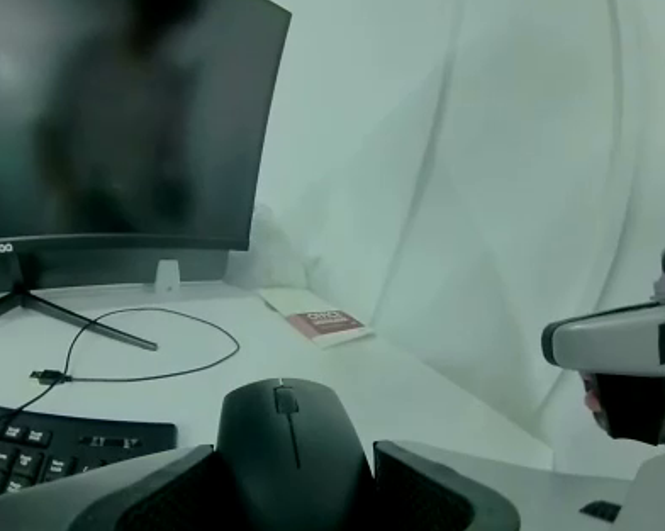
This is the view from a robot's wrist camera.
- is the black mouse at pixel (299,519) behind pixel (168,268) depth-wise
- No.
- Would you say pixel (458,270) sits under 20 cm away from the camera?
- No.
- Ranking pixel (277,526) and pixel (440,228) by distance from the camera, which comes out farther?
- Pixel (440,228).
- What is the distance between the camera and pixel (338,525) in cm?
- About 6.3 cm.
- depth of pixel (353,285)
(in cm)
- About 52.6 cm.
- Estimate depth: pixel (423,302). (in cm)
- About 42.8 cm.
